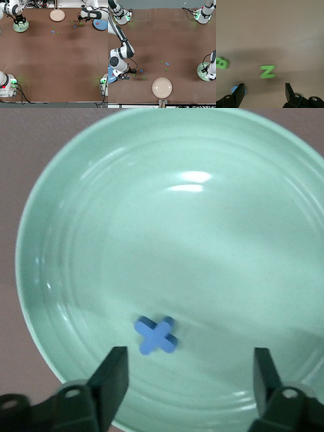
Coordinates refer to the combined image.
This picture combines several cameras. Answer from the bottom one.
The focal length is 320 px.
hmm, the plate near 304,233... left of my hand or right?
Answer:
right
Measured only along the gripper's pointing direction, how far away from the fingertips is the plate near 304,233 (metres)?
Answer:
approximately 0.012 metres
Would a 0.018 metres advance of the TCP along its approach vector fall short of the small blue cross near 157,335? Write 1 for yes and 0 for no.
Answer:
1
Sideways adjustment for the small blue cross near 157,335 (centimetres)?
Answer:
left by 2.2 centimetres
